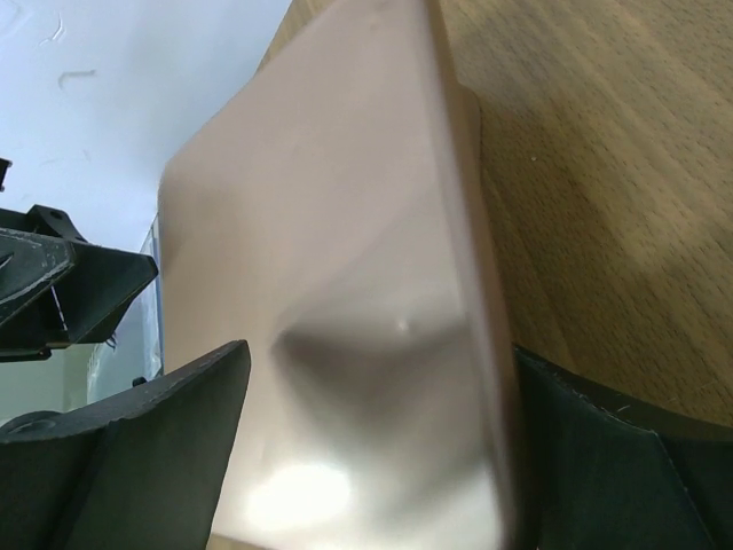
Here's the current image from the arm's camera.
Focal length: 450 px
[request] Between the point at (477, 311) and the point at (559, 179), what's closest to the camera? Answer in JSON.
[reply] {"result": "point at (477, 311)"}
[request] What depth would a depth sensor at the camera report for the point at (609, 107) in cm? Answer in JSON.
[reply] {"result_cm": 13.8}
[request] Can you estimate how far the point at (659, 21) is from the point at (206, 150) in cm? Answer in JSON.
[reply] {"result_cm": 16.1}
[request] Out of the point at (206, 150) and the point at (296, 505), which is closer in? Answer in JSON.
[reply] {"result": "point at (296, 505)"}
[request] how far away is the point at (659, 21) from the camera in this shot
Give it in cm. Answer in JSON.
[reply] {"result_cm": 13.0}
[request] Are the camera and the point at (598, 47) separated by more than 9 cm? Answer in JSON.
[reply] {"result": true}
